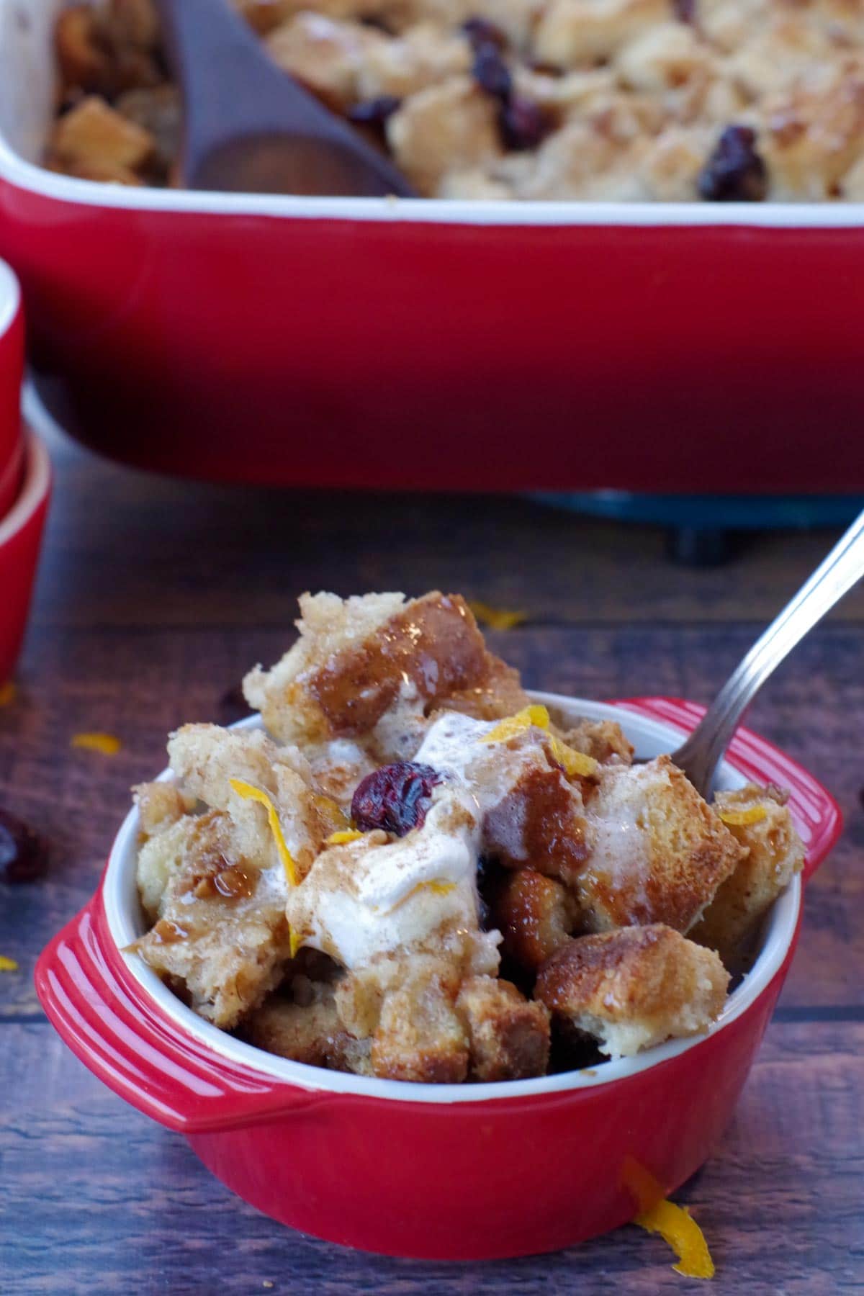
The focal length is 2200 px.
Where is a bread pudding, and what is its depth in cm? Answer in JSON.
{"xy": [444, 862], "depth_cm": 31.5}
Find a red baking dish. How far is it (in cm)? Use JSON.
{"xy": [432, 1127], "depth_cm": 30.8}
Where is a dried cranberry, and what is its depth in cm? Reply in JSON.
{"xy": [394, 797], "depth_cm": 33.2}
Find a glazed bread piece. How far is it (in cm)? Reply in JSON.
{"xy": [379, 670], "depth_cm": 35.8}
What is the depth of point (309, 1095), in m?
0.308
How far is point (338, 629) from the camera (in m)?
0.369
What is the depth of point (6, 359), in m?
0.442
